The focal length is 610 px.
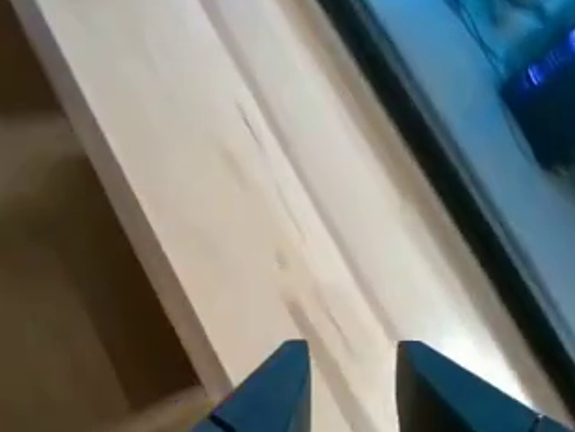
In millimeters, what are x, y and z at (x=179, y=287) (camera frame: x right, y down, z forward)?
(-28, 19, 159)

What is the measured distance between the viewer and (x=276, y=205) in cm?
26.7

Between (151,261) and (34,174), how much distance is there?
3.9 cm

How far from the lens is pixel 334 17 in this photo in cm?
37.8

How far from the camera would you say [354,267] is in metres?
0.276

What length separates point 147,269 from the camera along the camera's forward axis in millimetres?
157

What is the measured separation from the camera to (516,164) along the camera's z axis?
8.453 ft

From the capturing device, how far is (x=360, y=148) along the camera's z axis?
32.9cm

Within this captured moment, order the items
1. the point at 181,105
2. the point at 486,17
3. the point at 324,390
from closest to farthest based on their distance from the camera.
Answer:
the point at 324,390 < the point at 181,105 < the point at 486,17

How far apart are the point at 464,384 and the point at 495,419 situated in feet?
0.039

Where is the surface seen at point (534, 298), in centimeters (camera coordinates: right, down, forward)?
(13.5, 4.5, 32.3)

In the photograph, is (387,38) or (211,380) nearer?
(211,380)

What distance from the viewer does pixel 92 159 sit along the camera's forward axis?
165 millimetres

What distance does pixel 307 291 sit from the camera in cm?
25.1

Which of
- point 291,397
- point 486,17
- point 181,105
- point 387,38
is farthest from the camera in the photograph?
point 486,17

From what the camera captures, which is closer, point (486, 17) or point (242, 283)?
point (242, 283)

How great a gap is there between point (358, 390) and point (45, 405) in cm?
12.2

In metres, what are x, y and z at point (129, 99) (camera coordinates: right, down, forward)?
(-0.064, -0.047, 0.251)

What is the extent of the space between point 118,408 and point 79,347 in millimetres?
22

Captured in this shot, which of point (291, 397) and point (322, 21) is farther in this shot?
point (322, 21)

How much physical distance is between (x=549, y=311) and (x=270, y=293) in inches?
6.88

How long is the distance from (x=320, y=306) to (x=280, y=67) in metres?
0.137

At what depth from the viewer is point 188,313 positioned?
15.7cm
